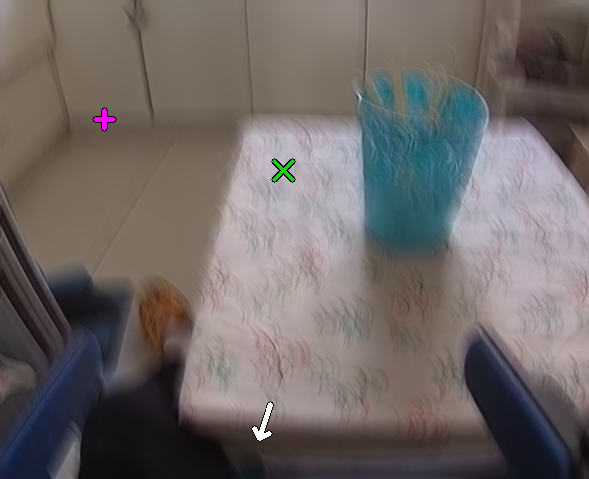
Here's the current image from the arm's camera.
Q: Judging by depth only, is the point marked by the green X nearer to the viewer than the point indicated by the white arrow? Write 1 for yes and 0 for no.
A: 0
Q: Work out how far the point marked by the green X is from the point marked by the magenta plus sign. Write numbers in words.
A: one hundred twenty-three centimetres
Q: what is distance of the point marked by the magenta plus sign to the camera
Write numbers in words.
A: one hundred fifty-five centimetres
